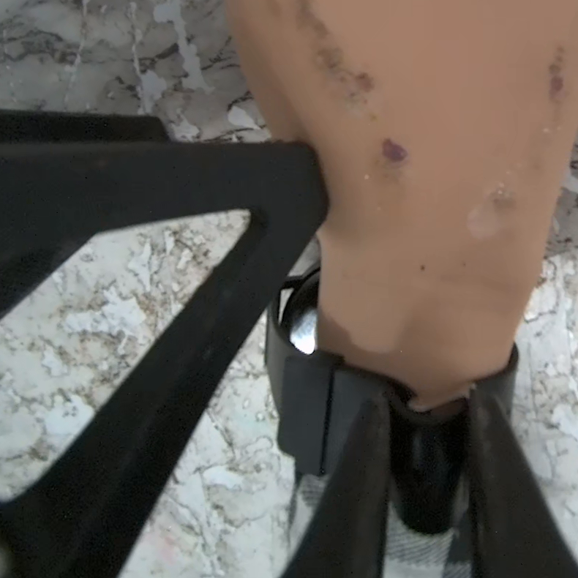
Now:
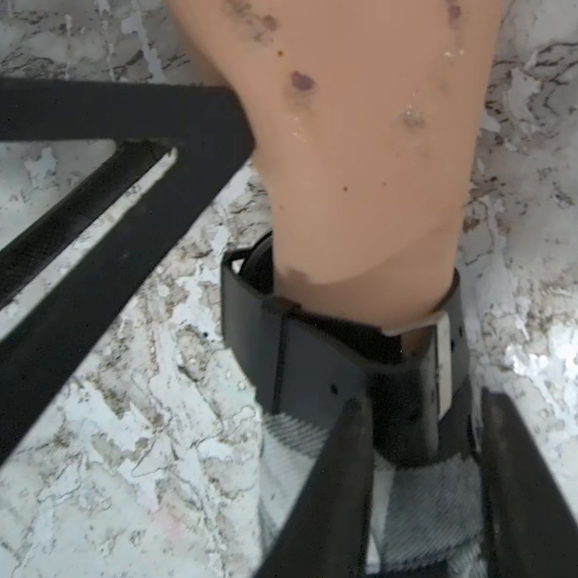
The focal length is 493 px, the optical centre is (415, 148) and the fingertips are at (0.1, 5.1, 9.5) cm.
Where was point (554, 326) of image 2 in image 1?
out of view
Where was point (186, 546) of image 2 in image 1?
[179, 569]
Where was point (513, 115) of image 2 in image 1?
out of view
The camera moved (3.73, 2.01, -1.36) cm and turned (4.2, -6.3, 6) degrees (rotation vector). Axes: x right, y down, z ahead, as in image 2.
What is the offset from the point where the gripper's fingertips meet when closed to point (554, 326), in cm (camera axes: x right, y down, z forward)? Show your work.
In image 1: out of view, so can't triangulate
Estimated depth: about 14.4 cm
Right of the camera: about 4.1 cm
Down from the camera: about 4.9 cm
Offset = (right, down, depth) - fingertips = (4.1, 4.9, 14.4) - (0.1, 5.1, 9.5) = (4.0, -0.2, 4.9) cm
Between the fingers? no
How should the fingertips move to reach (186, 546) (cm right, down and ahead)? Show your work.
In image 1: (179, 569)
Lens distortion: small
Corrected for the turn = (179, 569) rotated by (-4.2, 6.3, -6) degrees = (276, 637)
Shift in y = 637 - 546 = 91 px
Pixels from centre = 637 - 148 = 489 px
Depth = (focal length * move down - pixels from centre * move ahead) / shift = (493 * 2.01 - 489 * (-1.36)) / 91 = (990.93 - (-665.04)) / 91 = 1655.97 / 91 = 18.2 cm
Right of the camera: about -8.5 cm
Down from the camera: about 13.8 cm
Offset = (right, down, depth) - fingertips = (-8.5, 13.8, 18.2) - (0.1, 5.1, 9.5) = (-8.6, 8.7, 8.7) cm
Between the fingers? no
